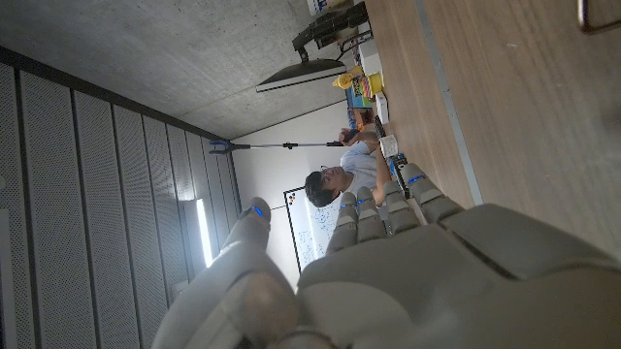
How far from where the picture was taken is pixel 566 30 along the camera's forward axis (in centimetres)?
10.9

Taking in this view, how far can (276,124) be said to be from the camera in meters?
2.53

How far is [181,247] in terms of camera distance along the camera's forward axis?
1638 mm

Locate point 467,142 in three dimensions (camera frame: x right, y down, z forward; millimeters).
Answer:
(164, -41, 226)

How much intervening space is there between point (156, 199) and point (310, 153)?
4.823 feet

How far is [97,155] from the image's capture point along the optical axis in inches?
48.88

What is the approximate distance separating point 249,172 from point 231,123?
1.826 feet

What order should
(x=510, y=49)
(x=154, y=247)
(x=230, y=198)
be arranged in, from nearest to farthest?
1. (x=510, y=49)
2. (x=154, y=247)
3. (x=230, y=198)

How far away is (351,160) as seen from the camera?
144.2cm

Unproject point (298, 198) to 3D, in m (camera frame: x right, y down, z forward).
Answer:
(-0.131, 0.118, 2.136)

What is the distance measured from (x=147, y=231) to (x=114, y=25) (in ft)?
3.49

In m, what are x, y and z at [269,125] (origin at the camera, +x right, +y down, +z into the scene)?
(-0.497, -0.646, 2.525)

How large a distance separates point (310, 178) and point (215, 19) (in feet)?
3.07

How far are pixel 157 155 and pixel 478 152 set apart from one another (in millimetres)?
1948

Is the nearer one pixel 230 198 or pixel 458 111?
pixel 458 111

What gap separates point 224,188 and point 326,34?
1929 millimetres

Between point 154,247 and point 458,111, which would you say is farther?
point 154,247

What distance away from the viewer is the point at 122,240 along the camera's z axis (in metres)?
1.26

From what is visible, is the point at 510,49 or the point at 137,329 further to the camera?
the point at 137,329

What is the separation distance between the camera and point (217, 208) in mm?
2143

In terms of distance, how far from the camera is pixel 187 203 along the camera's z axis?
69.76 inches

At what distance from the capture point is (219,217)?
84.07 inches

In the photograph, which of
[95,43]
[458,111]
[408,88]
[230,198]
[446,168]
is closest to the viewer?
[458,111]
